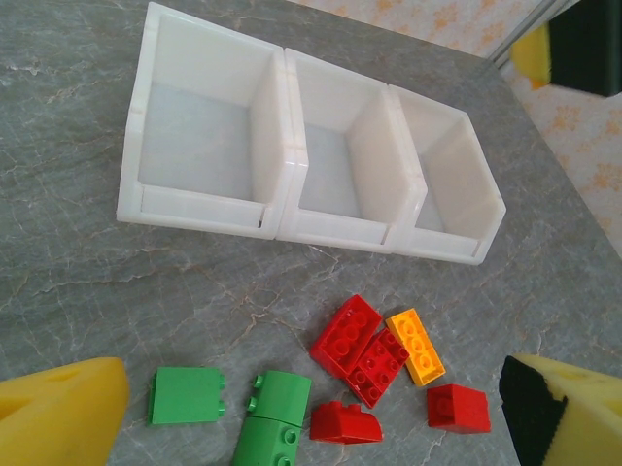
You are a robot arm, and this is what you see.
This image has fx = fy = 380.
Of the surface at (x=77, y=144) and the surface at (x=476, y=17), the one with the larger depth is the surface at (x=476, y=17).
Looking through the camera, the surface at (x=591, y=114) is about 705 mm away.
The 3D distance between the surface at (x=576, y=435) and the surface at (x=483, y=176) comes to 393 mm.
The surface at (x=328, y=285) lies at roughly 351 mm from the camera.
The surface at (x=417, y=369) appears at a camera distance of 339 mm.
